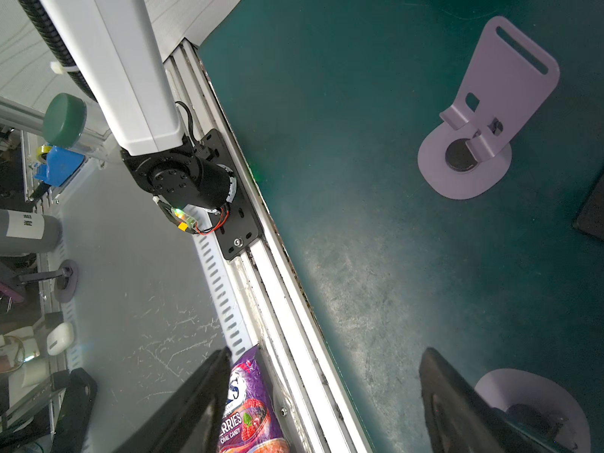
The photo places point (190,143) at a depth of 27.8cm.
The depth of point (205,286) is 39.9cm.
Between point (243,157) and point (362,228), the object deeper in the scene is point (243,157).
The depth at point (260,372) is 32.7cm.
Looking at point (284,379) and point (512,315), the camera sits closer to point (512,315).
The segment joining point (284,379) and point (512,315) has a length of 25.3cm.
